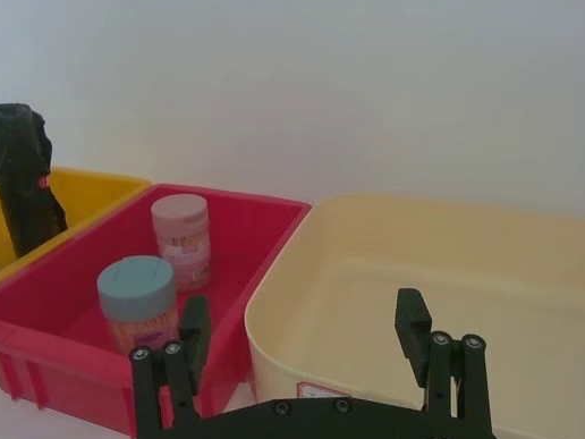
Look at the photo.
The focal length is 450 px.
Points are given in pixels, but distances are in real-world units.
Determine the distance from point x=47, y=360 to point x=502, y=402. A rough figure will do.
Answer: I'd say 12 in.
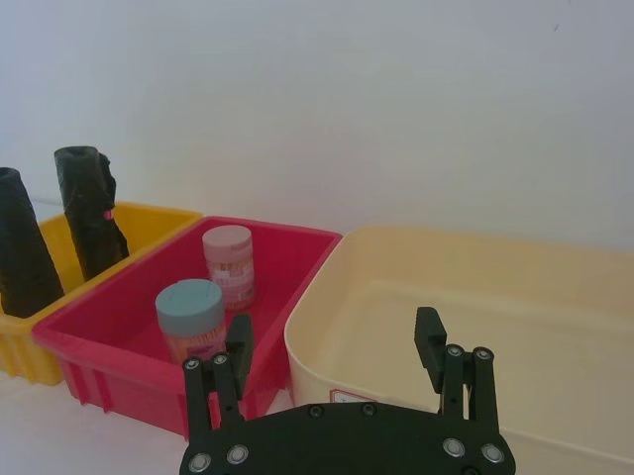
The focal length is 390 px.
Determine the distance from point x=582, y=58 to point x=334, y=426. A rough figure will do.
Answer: I'd say 17 in.
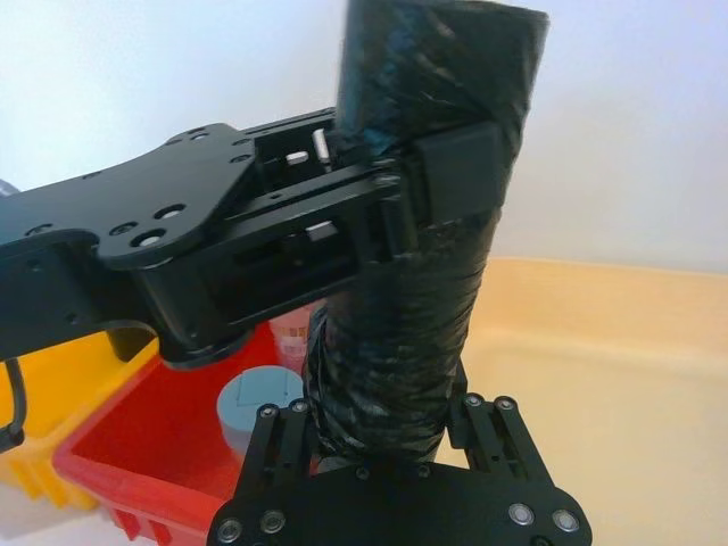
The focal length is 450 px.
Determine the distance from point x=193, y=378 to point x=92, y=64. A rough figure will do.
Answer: I'd say 15 in.
